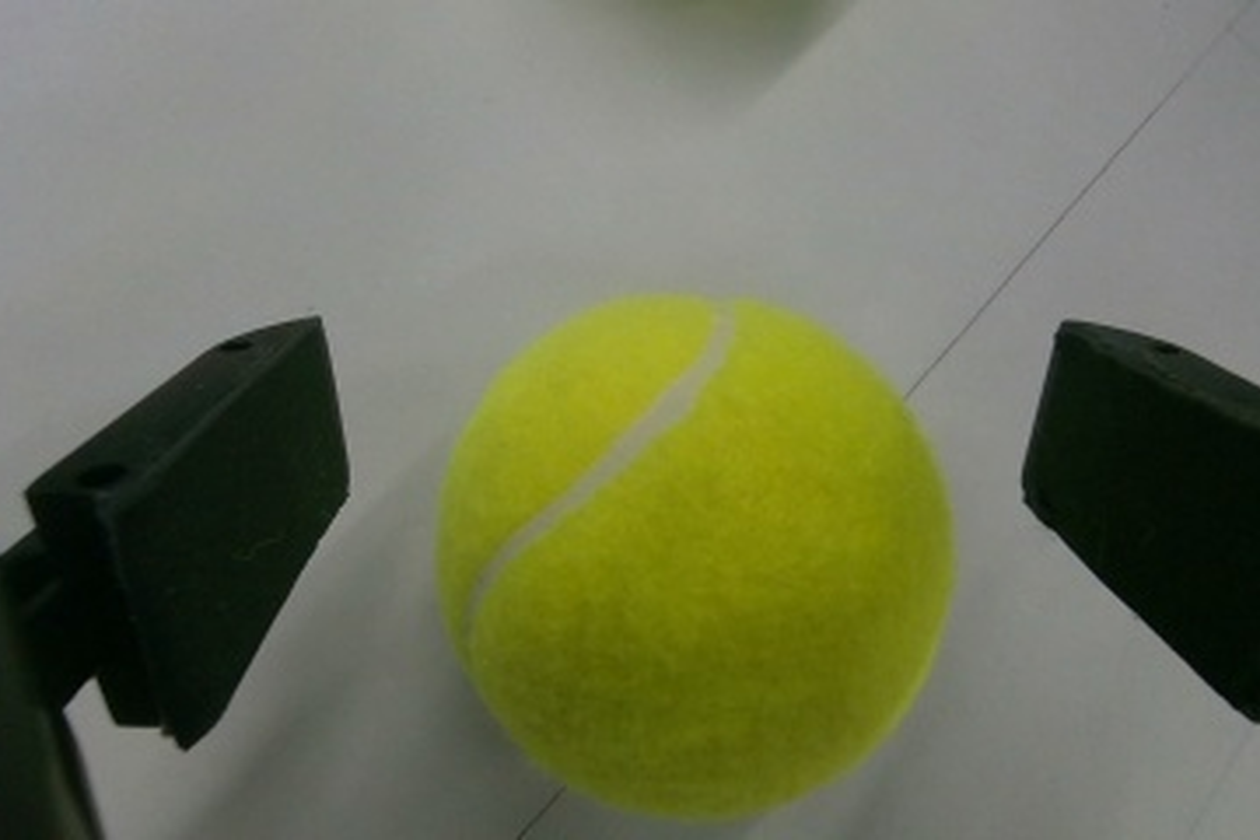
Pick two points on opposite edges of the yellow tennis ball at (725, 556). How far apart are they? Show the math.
True size ≈ 5.9 cm
Opposite edges: (439, 556), (953, 556)
Size in pixels = 953 - 439 = 514 px
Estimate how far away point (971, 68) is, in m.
0.174
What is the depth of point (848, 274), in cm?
15.4
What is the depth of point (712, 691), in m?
0.072
